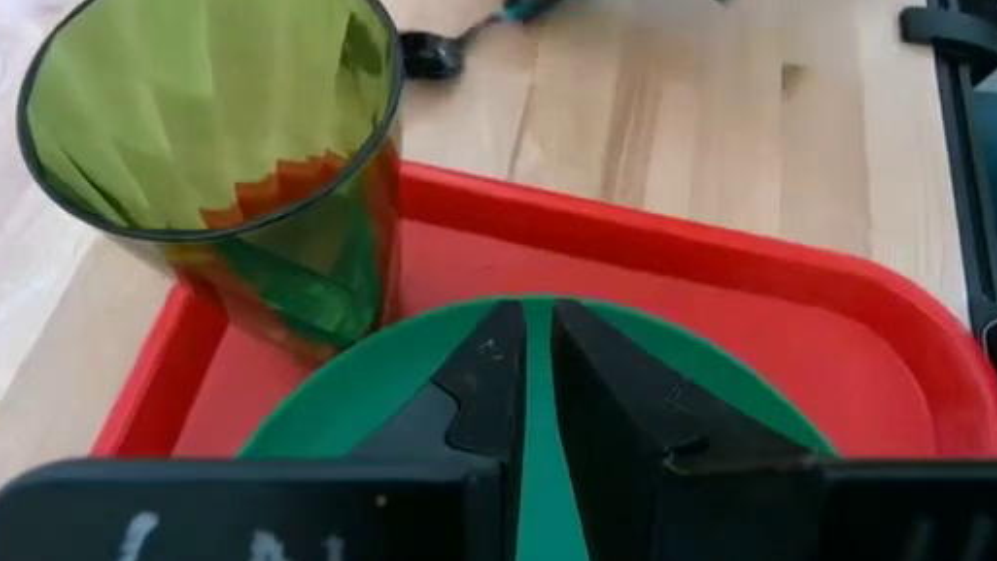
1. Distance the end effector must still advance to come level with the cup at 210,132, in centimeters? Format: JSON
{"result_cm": 10.1}
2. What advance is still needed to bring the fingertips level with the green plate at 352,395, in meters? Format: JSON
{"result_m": 0.108}
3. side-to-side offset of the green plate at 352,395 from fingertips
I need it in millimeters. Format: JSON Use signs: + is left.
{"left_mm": 60}
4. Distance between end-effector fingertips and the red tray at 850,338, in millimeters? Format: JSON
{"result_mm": 234}
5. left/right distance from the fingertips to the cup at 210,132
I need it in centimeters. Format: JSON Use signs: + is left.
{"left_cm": 9.6}
